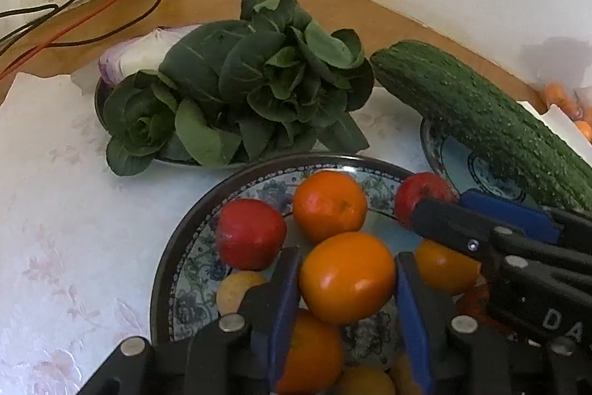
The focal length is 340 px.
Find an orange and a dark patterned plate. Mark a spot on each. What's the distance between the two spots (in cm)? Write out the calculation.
Orange: at (348, 277), depth ≈ 10.1 cm
Dark patterned plate: at (168, 293), depth ≈ 11.4 cm
Difference in the image plane ≈ 7.3 cm
Depth difference = 11.4 - 10.1 = 1.3 cm
Total distance = sqrt(difference in the image plane^2 + depth difference^2) = sqrt(7.3^2 + 1.3^2) = 7.4 cm
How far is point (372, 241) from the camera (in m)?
0.112
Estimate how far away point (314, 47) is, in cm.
16.6
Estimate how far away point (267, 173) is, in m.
0.168
